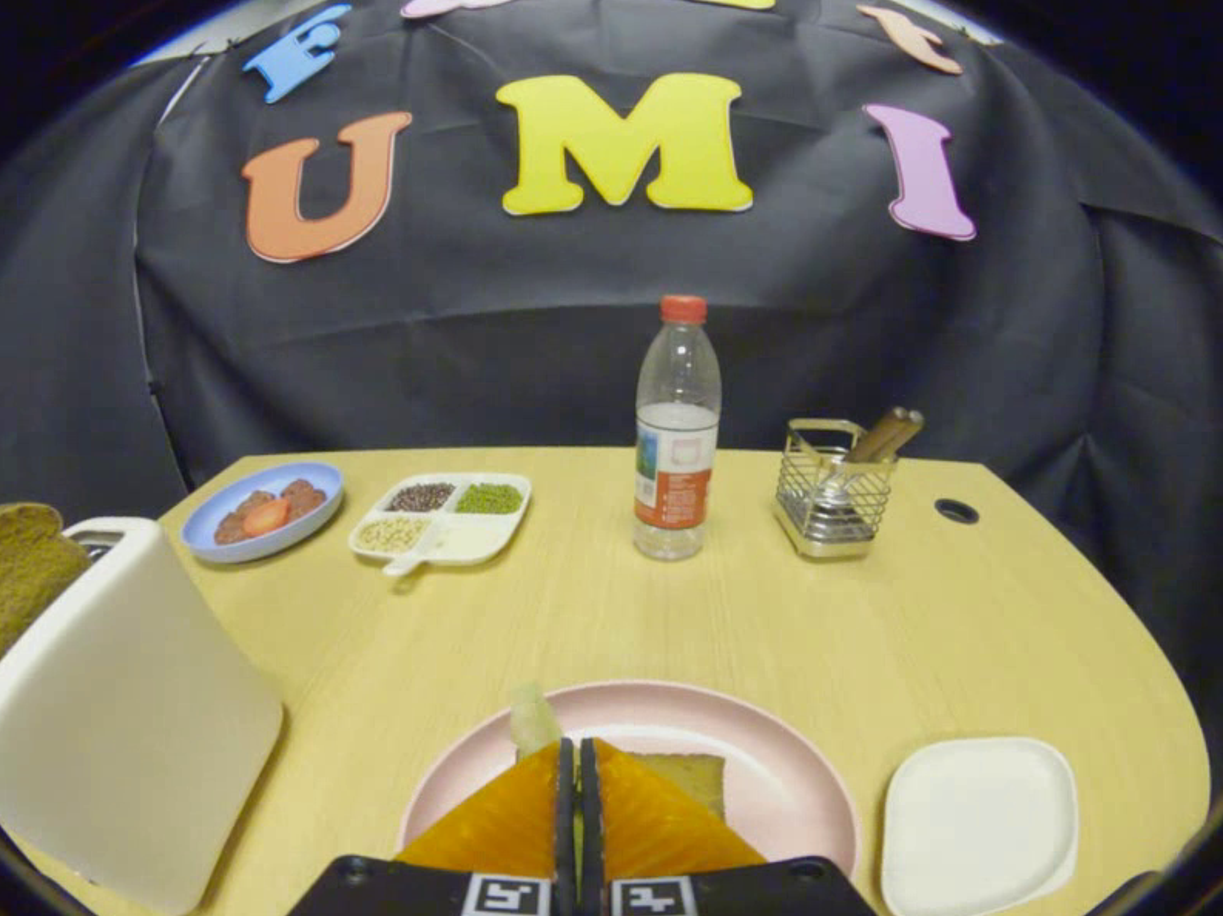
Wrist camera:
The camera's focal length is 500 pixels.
What width must the gripper clear to close on the bottle at x=677, y=404, in cm? Digits only. Answer: 6
